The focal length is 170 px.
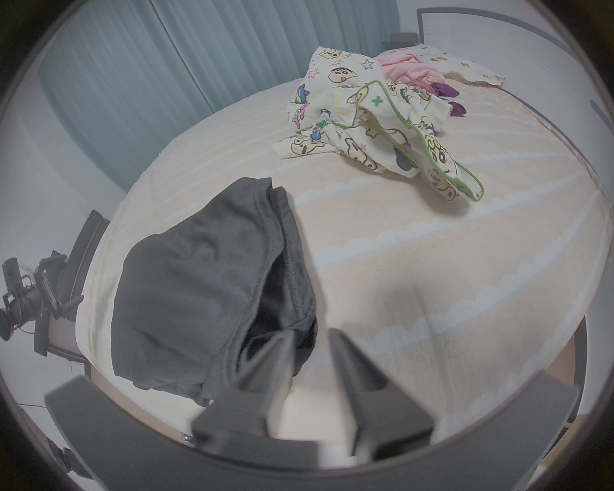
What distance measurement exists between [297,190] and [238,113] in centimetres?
68.1

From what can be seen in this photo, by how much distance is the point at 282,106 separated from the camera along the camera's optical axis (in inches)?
16.47

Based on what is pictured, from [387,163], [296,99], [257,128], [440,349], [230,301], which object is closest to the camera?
[440,349]

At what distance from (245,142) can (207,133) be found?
0.412 m

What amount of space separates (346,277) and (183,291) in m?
0.154

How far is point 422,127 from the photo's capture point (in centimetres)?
12.5

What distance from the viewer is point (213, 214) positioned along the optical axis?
168 millimetres

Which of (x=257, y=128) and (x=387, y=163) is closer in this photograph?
(x=387, y=163)

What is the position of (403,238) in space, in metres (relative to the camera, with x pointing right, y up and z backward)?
(0.082, 0.006, -0.129)

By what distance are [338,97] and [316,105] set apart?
0.043 meters

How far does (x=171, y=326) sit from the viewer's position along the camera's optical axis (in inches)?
4.58

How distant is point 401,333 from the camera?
0.095m

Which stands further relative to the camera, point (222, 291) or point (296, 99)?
point (296, 99)

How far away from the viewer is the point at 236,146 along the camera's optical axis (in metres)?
0.327

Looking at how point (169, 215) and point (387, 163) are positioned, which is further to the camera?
point (169, 215)

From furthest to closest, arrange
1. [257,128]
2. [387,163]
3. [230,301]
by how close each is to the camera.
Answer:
[257,128] > [387,163] > [230,301]

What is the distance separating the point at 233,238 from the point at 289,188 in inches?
3.70

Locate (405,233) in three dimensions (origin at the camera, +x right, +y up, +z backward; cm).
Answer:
(8.6, 1.0, -13.1)

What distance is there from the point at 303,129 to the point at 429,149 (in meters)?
0.214

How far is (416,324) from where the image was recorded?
0.095 m

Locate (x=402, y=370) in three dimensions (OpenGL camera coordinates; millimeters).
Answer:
(62, -81, -83)

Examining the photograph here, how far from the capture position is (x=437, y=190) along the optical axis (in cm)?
12.8

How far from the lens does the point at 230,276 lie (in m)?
0.133
